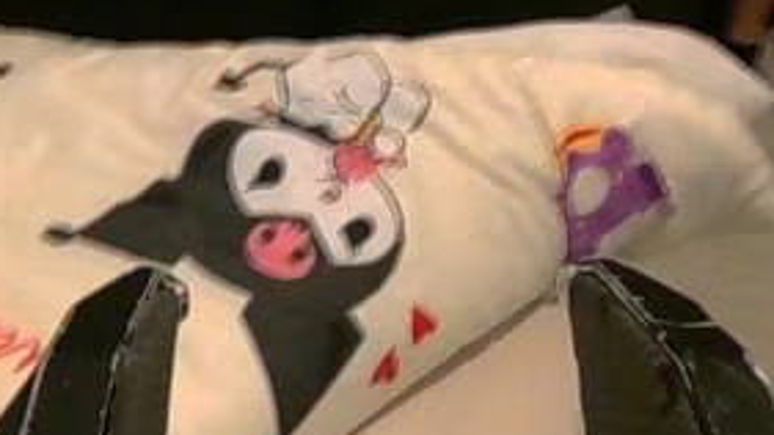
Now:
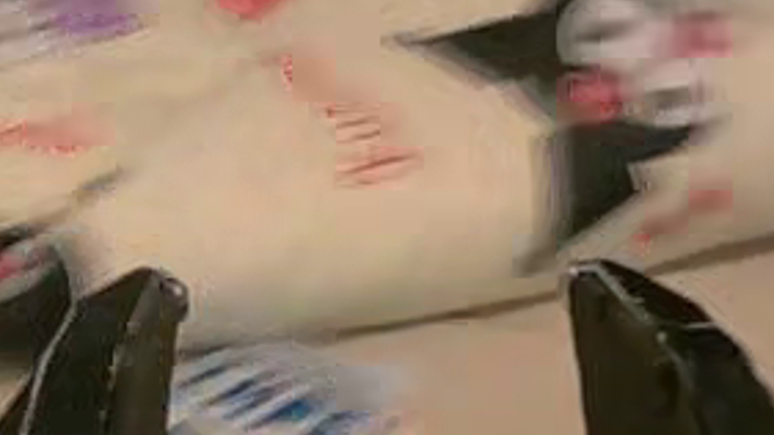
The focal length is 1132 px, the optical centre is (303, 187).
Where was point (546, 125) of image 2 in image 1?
[243, 294]
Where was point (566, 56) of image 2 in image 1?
[245, 209]
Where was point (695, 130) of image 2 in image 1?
[397, 255]
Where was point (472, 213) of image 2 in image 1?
[194, 425]
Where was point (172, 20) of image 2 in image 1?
out of view
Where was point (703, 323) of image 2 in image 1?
on the gripper
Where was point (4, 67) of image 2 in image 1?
out of view
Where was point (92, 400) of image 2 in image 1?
on the gripper
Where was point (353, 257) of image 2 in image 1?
out of view
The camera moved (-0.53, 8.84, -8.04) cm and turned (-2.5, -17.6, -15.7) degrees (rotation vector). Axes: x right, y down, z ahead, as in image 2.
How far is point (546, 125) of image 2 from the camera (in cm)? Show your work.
In image 1: (243, 294)
Lens distortion: small
With the camera's turn undone = (243, 294) rotated by (2.5, 17.6, 15.7) degrees = (571, 275)
Parallax in y = 275 − 125 = 150 px
Pixels from centre = 275 − 187 = 88 px
Depth = (focal length × move down − pixels from centre × move ahead) / parallax = (1132 × 8.84 − 88 × (-8.04)) / 150 = (10006.88 − (-707.52)) / 150 = 10714.4 / 150 = 71.4 cm
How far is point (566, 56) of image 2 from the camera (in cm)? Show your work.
In image 1: (245, 209)
Lens distortion: small
With the camera's turn undone = (245, 209) rotated by (2.5, 17.6, 15.7) degrees = (598, 191)
Parallax in y = 191 − 56 = 135 px
Pixels from centre = 191 − 187 = 4 px
Depth = (focal length × move down − pixels from centre × move ahead) / parallax = (1132 × 8.84 − 4 × (-8.04)) / 135 = (10006.88 − (-32.16)) / 135 = 10039.04 / 135 = 74.4 cm
